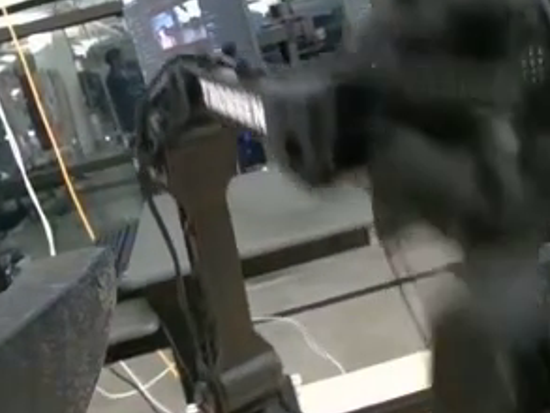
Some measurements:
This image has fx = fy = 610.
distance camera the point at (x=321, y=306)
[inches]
around 121.5 in

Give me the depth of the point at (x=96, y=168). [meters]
around 3.551 m

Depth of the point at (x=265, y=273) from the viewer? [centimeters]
around 103.4 cm

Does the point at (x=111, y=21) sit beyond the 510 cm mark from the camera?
no

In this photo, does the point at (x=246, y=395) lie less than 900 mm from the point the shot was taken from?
yes

